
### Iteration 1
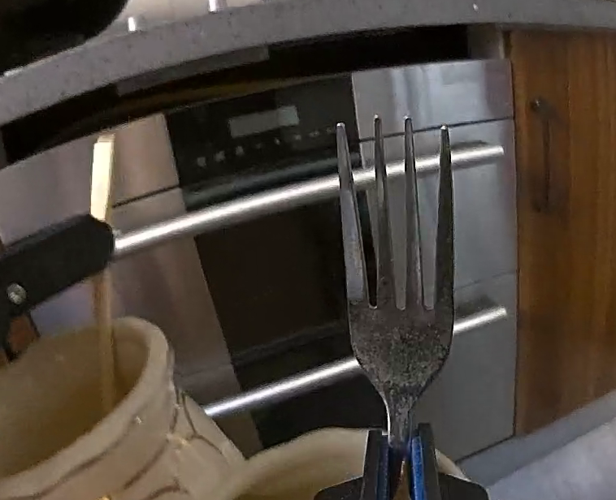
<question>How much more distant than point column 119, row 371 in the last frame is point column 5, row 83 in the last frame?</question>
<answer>Around 22.7 cm, I think.</answer>
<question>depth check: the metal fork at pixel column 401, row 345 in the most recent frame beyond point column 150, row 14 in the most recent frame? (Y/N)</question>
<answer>N</answer>

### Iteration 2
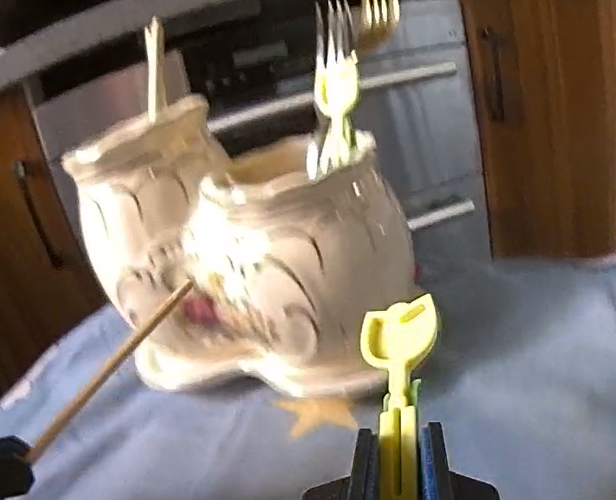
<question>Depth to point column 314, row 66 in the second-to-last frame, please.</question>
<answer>54.4 cm.</answer>

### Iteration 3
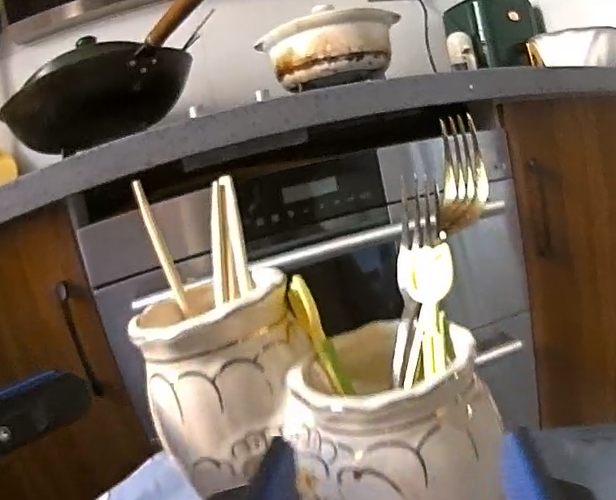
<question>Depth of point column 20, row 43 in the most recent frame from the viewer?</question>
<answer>About 101.2 cm.</answer>
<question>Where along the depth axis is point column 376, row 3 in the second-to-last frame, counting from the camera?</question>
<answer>I'd estimate 24.4 cm.</answer>

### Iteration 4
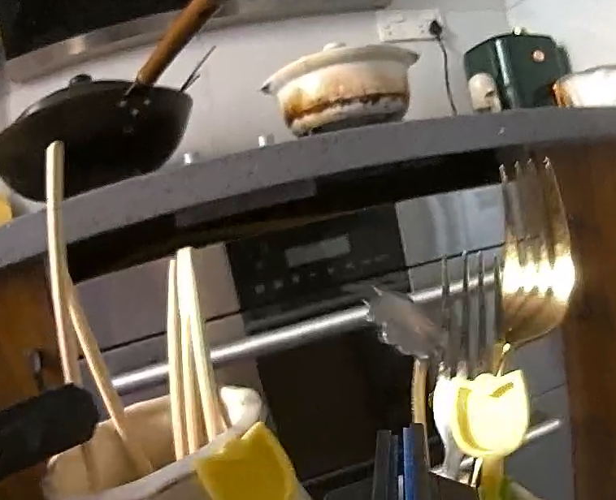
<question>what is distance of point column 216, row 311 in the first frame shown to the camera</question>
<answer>It's 54.3 cm away.</answer>
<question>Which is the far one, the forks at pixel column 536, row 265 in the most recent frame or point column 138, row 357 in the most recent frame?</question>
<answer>Point column 138, row 357 in the most recent frame is farther.</answer>
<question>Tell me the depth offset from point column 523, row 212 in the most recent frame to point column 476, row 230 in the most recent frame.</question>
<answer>The gap is 42.4 cm.</answer>
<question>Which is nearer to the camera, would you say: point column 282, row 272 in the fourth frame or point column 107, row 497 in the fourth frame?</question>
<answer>That's point column 107, row 497 in the fourth frame.</answer>
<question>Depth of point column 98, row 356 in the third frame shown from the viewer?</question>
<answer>Depth: 58.7 cm.</answer>
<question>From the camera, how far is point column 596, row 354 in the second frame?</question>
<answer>Approximately 21.4 cm.</answer>
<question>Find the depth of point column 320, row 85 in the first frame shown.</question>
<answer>50.1 cm from the camera.</answer>
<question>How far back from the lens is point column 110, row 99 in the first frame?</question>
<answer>51.1 cm from the camera.</answer>
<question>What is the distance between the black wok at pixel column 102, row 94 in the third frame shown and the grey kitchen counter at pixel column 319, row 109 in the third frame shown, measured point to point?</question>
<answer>Roughly 36.9 cm.</answer>
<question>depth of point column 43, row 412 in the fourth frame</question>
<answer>About 13.2 cm from the camera.</answer>
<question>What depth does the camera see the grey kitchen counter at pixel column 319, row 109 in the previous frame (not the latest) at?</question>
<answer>About 59.2 cm from the camera.</answer>
